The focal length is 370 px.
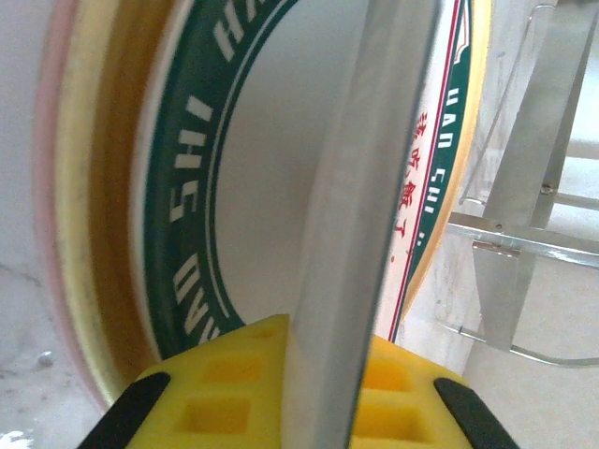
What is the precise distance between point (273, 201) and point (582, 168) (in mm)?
722

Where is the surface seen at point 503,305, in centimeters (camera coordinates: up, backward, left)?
(-7.9, -35.0, -19.7)

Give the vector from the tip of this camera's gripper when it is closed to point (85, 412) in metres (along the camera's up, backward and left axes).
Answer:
(-0.020, -0.001, 0.057)

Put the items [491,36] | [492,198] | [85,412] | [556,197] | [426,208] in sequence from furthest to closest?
1. [556,197]
2. [491,36]
3. [492,198]
4. [426,208]
5. [85,412]

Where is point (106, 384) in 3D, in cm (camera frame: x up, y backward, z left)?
(-3.3, -7.4, 3.9)

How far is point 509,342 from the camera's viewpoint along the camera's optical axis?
51.3cm

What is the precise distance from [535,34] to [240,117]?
1.426ft

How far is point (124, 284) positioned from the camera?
72 mm

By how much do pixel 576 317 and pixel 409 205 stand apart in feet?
2.623

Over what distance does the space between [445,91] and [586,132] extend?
57.1 cm

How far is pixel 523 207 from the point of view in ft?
0.801

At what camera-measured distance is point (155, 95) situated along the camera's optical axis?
64mm

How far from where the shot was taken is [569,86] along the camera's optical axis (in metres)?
0.276

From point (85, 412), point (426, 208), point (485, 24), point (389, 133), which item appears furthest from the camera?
point (426, 208)

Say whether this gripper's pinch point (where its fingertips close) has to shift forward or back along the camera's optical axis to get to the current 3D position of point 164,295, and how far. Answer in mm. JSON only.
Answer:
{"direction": "back", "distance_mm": 18}

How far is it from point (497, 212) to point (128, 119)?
25.1cm

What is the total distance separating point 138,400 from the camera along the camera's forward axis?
5.7 cm

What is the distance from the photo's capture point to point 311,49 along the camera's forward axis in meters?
0.114

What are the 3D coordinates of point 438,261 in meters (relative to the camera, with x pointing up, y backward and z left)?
(-0.038, -0.356, -0.137)

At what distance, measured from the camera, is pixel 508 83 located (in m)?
0.415

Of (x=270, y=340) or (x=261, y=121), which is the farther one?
(x=261, y=121)

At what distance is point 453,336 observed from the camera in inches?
20.71

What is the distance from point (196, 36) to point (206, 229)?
43 mm

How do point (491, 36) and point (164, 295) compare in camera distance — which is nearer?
point (164, 295)

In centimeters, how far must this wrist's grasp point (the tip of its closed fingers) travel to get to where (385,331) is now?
9.6

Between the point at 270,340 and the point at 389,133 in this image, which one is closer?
the point at 389,133

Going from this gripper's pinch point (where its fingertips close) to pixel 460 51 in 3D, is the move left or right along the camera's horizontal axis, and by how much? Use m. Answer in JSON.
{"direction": "right", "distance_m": 0.070}
